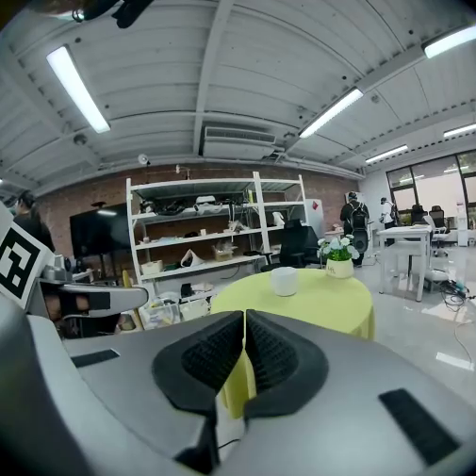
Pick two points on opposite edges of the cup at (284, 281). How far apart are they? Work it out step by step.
True span ≈ 10.0 cm
Edge pixels: (271, 281), (297, 281)
Span in the image = 297 - 271 = 26 px
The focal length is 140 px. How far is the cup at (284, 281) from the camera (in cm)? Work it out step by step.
Distance from the camera = focal length × true span / span in the image = 140 × 10.0 / 26 = 53.8 cm
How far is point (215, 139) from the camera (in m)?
2.226
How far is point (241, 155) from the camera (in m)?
2.824
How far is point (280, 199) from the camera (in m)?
3.393
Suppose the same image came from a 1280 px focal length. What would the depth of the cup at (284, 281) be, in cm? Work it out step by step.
Distance from the camera = focal length × true span / span in the image = 1280 × 10.0 / 26 = 492.3 cm
